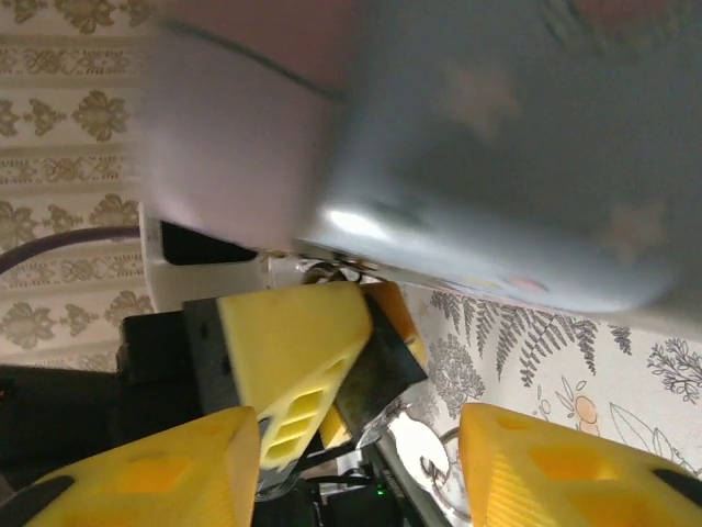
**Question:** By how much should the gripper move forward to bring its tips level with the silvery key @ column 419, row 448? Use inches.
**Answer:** 7.1 inches.

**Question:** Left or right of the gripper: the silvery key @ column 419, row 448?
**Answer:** For the silvery key @ column 419, row 448, it's right.

